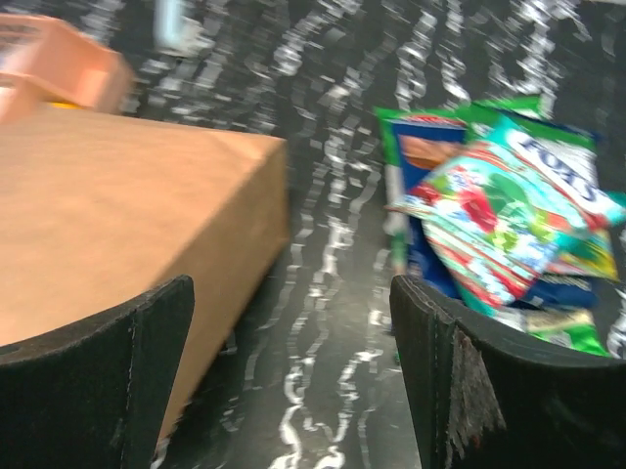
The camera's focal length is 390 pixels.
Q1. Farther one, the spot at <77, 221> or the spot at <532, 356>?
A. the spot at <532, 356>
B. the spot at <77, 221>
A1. B

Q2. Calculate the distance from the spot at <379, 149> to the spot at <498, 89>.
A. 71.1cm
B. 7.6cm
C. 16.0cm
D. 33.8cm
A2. C

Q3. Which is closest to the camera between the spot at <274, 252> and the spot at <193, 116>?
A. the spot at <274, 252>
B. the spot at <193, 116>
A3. A

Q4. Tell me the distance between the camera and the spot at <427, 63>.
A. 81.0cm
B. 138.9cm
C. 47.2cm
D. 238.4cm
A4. C

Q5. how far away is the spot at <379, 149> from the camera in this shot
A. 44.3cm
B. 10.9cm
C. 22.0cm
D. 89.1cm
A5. A

